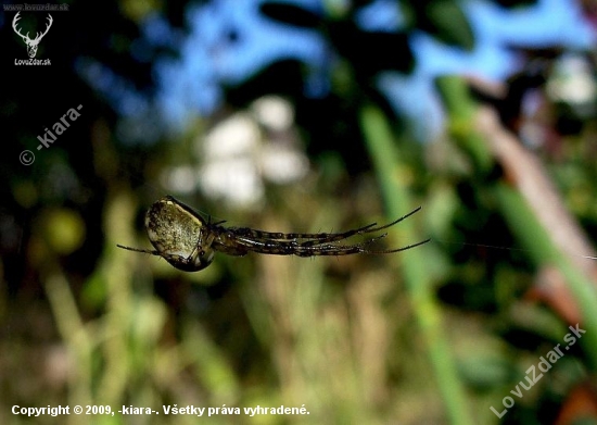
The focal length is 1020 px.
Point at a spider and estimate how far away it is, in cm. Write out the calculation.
Position in the image: (238, 241)
Edges: (118, 246), (427, 241)
Apparent size = √((427 − 118)² + (246 − 241)²) = 309 px
True size ≈ 2.5 cm
Distance = focal length × true size ÷ apparent size = 1020 × 2.5 ÷ 309 = 8.3 cm
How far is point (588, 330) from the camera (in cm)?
10.5
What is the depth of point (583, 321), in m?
0.105
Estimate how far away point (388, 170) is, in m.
0.123
